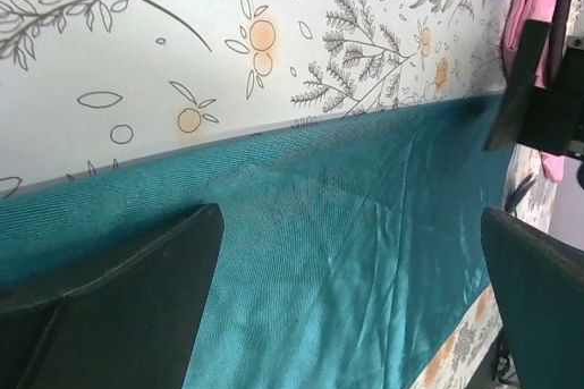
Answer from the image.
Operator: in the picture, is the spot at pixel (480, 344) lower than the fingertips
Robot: Yes.
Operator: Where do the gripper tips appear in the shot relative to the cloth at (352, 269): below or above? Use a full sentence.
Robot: In the shot, the gripper tips are above the cloth at (352, 269).
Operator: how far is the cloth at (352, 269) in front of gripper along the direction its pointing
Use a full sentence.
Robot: Moving straight along its axis, the tool tip reaches the level of the cloth at (352, 269) after 3.0 centimeters.
